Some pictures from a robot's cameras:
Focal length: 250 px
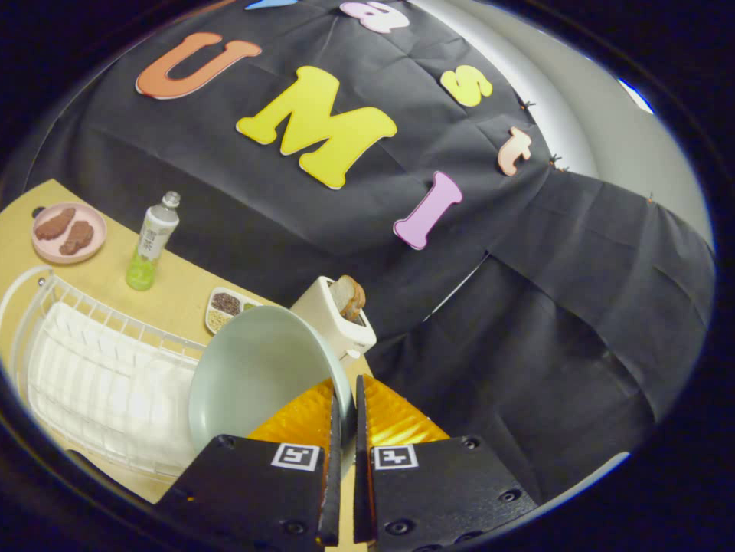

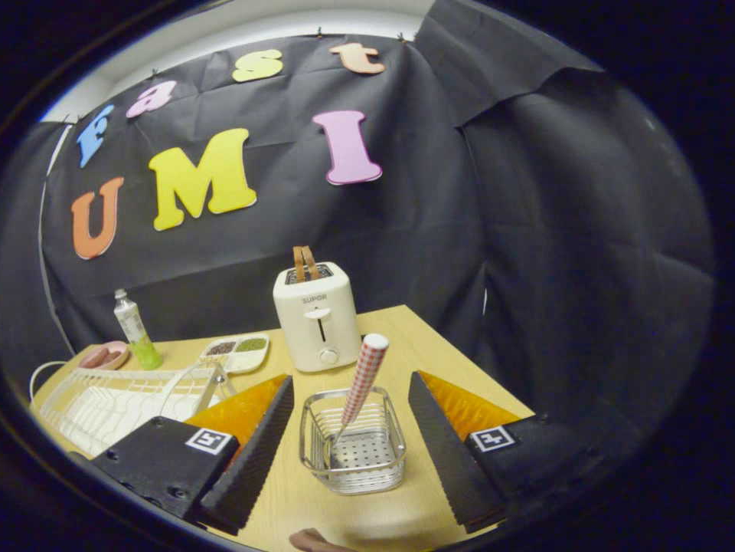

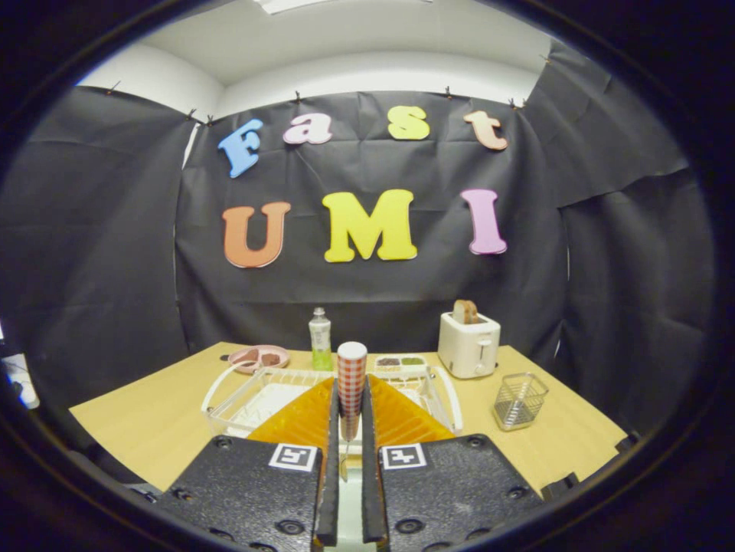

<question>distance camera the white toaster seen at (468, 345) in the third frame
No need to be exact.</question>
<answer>57 centimetres</answer>
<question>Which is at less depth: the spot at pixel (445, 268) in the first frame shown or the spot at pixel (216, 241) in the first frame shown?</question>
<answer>the spot at pixel (216, 241) in the first frame shown</answer>
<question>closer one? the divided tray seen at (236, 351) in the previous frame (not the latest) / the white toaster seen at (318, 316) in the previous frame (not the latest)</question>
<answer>the white toaster</answer>
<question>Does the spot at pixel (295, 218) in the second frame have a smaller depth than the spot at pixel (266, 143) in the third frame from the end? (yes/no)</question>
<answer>no</answer>
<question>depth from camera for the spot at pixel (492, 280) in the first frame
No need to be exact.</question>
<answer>92 centimetres</answer>
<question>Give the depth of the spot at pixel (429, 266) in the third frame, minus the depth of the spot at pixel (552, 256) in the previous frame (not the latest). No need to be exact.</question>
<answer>43 centimetres</answer>
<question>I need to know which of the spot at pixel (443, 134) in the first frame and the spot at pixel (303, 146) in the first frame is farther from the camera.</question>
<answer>the spot at pixel (443, 134) in the first frame</answer>
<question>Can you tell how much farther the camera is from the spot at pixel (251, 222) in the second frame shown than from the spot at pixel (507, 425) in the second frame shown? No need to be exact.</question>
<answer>55 centimetres</answer>
